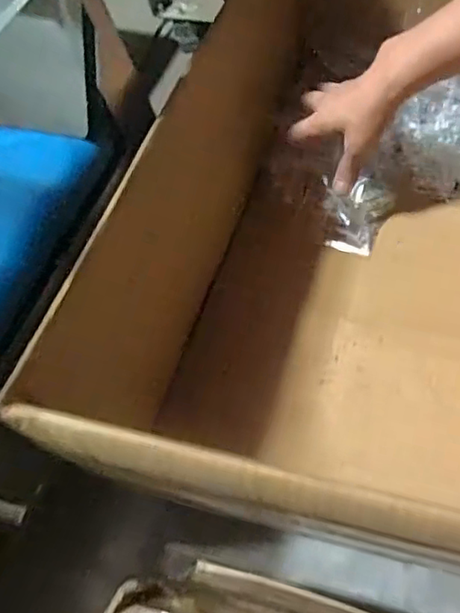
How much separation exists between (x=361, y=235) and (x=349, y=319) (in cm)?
9.8

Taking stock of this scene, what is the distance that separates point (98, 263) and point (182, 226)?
8.9 centimetres

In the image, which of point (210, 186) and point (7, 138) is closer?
point (7, 138)

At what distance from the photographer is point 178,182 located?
61.7 cm

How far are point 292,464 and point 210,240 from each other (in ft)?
0.771

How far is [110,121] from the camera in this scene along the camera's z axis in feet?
1.374

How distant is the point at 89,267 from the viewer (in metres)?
0.568

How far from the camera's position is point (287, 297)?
0.586m

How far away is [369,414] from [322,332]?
0.092 m

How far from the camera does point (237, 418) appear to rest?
52.2 centimetres

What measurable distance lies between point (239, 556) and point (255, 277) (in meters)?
0.246

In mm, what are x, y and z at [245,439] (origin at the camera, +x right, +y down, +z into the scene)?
(19, 108, 514)

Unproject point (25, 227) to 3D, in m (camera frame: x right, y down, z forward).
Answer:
(-0.128, -0.056, 0.404)

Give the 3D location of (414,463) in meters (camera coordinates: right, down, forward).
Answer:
(0.164, 0.135, 0.500)

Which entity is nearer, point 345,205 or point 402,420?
point 402,420

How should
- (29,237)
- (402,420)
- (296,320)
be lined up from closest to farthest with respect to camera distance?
(29,237)
(402,420)
(296,320)

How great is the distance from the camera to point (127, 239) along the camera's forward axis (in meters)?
0.586

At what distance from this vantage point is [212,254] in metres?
0.595

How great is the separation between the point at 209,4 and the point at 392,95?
1.597ft

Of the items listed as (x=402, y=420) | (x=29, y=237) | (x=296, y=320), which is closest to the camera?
(x=29, y=237)

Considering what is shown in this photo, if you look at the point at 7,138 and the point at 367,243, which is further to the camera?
the point at 367,243

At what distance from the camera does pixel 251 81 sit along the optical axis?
0.649 meters

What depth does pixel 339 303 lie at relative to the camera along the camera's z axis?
1.906 ft
